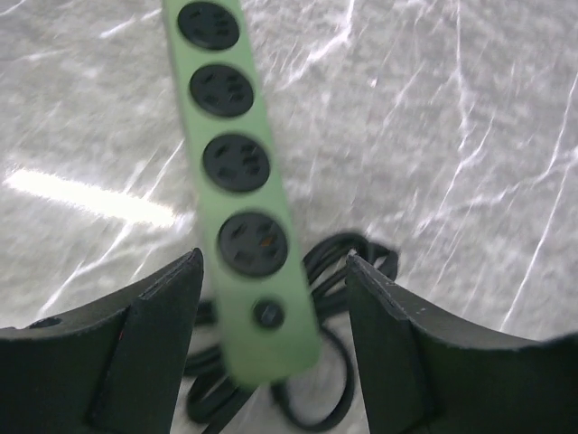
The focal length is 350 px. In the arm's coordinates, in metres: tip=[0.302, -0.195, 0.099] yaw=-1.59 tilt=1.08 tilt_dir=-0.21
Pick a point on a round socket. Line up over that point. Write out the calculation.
Round socket: at (254, 248)
Going straight down, the gripper lands at: (259, 263)
Error right in the image ≈ -0.002 m
Error up in the image ≈ 0.008 m
Image right, in the arm's axes = (cos(yaw), sin(yaw)) = (cos(-1.59), sin(-1.59)) = (-0.019, -1.000)
Image up, in the arm's axes = (-sin(yaw), cos(yaw)) = (1.000, -0.019)
Move = error right × image right + error up × image up = -0.002 × (-0.019, -1.000) + 0.008 × (1.000, -0.019) = (0.008, 0.002) m
New position = tip + move = (0.302, -0.195) + (0.008, 0.002) = (0.310, -0.193) m
Distance to move = √(0.008² + 0.002²) = 0.008 m
Lined up already (within 0.02 m)? 0.008 < 0.02, so yes
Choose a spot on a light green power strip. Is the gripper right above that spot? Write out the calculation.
Light green power strip: at (262, 354)
Going straight down, the gripper lands at: (259, 263)
Error right in the image ≈ 0.003 m
Error up in the image ≈ -0.042 m
Image right, in the arm's axes = (cos(yaw), sin(yaw)) = (cos(-1.59), sin(-1.59)) = (-0.019, -1.000)
Image up, in the arm's axes = (-sin(yaw), cos(yaw)) = (1.000, -0.019)
Move = error right × image right + error up × image up = 0.003 × (-0.019, -1.000) + (-0.042) × (1.000, -0.019) = (-0.042, -0.002) m
New position = tip + move = (0.302, -0.195) + (-0.042, -0.002) = (0.260, -0.197) m
Distance to move = √((-0.042)² + (-0.002)²) = 0.042 m
Lined up (within 0.02 m)? 0.042 ≥ 0.02, so no
